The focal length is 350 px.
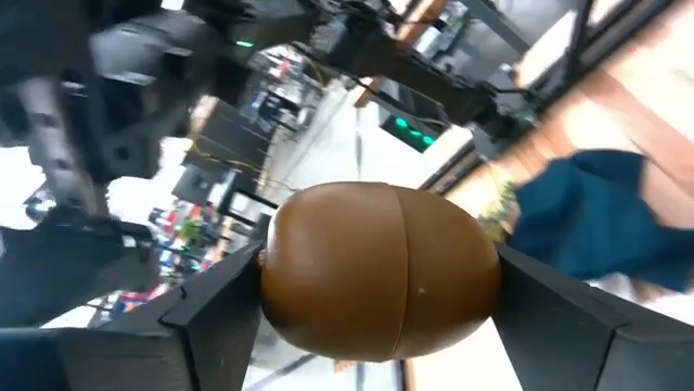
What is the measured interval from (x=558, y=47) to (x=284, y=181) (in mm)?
5282

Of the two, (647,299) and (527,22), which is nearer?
(647,299)

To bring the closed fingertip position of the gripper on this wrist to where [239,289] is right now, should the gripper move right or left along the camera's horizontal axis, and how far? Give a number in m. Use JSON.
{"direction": "left", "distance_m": 0.035}

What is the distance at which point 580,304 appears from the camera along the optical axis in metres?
0.067

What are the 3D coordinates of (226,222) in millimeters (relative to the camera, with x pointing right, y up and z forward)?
(-1352, -257, 3857)

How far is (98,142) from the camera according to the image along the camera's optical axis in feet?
0.482

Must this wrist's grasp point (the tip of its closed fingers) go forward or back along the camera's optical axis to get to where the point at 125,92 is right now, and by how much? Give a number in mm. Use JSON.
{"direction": "forward", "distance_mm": 32}

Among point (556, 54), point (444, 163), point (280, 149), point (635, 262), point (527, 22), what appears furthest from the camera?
point (280, 149)

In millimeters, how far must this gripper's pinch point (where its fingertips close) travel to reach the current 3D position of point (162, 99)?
120

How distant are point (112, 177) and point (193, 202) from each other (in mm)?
4021

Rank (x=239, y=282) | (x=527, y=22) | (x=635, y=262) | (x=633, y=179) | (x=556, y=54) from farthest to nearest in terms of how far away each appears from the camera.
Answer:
(x=527, y=22) → (x=556, y=54) → (x=633, y=179) → (x=635, y=262) → (x=239, y=282)

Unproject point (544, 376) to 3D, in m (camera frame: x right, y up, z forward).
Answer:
(0.043, -0.039, 0.077)

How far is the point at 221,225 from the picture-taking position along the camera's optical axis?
385.2cm

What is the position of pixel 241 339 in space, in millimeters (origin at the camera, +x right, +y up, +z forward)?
(-26, -33, 83)

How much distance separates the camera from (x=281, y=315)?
8.4 cm

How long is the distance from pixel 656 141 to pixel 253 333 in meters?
0.578

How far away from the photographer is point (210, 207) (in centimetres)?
388.5

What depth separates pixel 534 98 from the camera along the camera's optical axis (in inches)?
26.11

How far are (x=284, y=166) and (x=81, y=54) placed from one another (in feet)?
19.009

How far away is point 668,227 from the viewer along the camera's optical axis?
37.3 cm

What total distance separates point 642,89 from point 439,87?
28.9 cm

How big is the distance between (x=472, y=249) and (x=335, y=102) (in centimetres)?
583.1

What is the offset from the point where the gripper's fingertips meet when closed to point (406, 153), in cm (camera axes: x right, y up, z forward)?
(47.8, 40.4, 291.0)

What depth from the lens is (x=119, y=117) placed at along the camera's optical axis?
5.76 inches

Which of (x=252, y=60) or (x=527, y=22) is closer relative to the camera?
(x=252, y=60)

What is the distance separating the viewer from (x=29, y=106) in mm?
131

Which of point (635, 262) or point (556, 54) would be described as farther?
point (556, 54)
